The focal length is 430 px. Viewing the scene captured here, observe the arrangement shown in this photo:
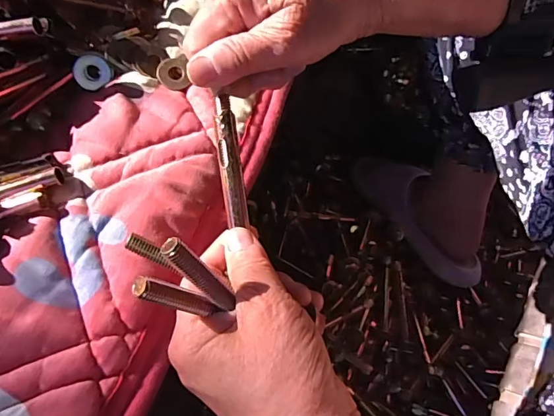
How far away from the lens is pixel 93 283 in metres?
0.234

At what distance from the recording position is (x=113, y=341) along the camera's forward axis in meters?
0.225

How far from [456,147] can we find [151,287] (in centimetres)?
40.8

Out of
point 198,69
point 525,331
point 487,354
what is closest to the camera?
point 198,69

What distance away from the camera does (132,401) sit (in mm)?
220

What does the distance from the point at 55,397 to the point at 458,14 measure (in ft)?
0.946

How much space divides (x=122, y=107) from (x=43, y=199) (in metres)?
0.077

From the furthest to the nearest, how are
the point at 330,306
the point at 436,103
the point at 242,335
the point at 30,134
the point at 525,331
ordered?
the point at 330,306 → the point at 436,103 → the point at 525,331 → the point at 30,134 → the point at 242,335

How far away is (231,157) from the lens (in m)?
0.226

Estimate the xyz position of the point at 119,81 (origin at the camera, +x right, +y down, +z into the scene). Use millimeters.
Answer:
(-110, -88, 298)

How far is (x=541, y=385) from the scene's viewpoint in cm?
35.0

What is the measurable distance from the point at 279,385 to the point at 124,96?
0.215m

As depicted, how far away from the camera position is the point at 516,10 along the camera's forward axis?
0.232 m

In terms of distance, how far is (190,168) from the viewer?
0.270 metres

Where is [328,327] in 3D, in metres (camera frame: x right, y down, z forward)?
(0.057, 0.133, 0.474)

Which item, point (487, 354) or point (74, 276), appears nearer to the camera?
point (74, 276)

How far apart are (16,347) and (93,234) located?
0.069 metres

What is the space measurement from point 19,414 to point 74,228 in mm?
96

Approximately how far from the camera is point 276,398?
6.46 inches

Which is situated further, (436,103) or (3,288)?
(436,103)

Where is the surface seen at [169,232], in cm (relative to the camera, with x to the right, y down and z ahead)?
(-6.4, 1.5, 25.3)

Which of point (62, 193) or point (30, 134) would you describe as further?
point (30, 134)

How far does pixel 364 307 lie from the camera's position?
0.491m
